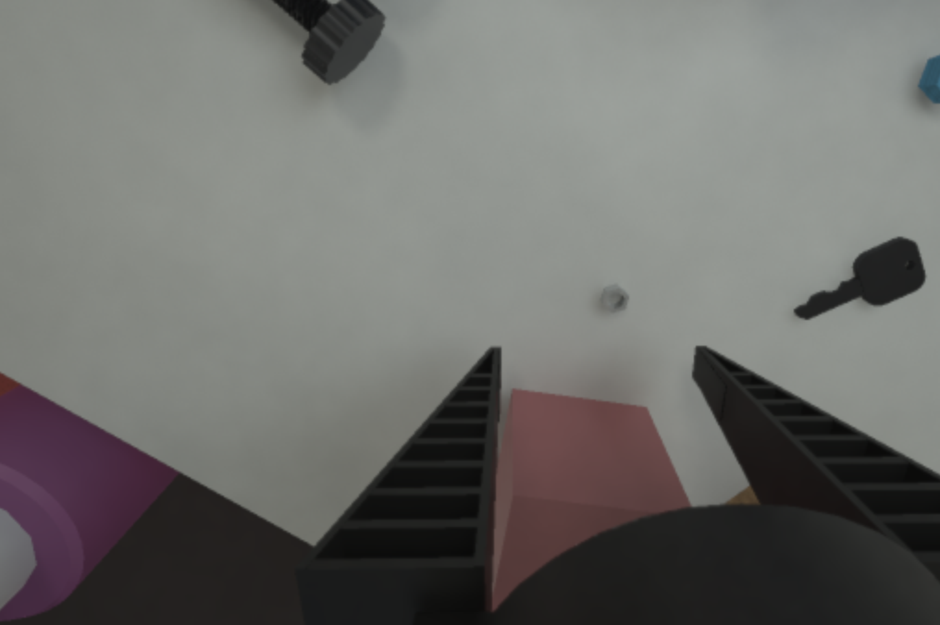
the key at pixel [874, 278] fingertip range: 4.6 inches
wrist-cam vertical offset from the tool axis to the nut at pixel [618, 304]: Up 0.5 inches
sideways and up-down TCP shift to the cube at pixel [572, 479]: Left 0.4 inches, then down 1.2 inches
